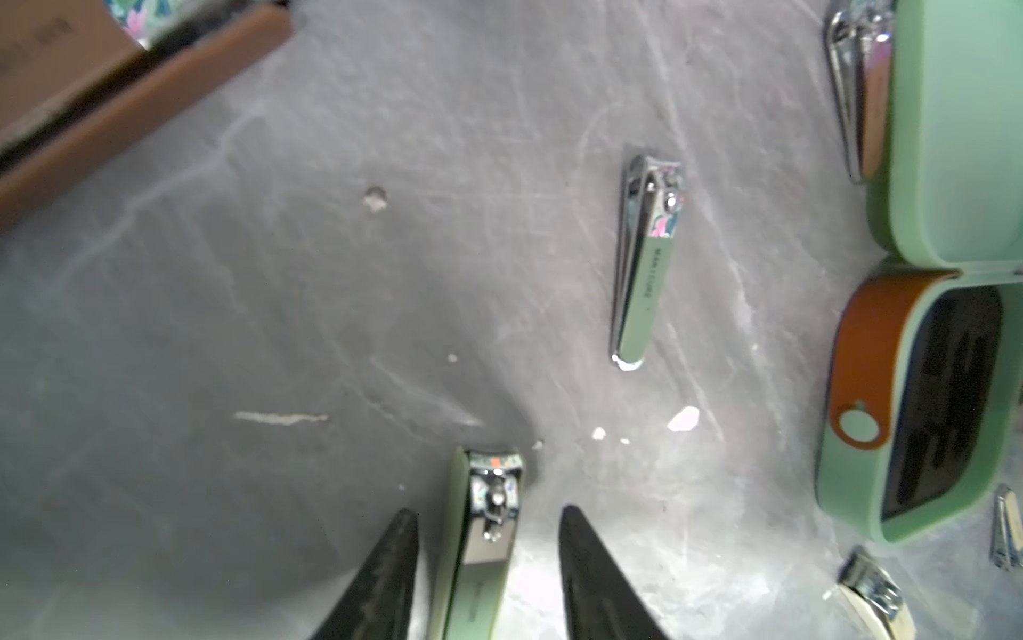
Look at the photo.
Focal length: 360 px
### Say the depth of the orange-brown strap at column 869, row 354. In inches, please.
The orange-brown strap at column 869, row 354 sits about 5.4 in away.

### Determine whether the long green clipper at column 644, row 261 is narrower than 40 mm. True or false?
true

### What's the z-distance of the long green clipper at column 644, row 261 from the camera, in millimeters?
Approximately 104 mm.

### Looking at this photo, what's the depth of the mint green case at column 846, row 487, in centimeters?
About 14.7 cm.

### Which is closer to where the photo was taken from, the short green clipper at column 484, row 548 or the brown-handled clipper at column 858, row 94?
Looks like the short green clipper.

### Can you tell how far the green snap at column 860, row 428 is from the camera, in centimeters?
Close to 14.0 cm.

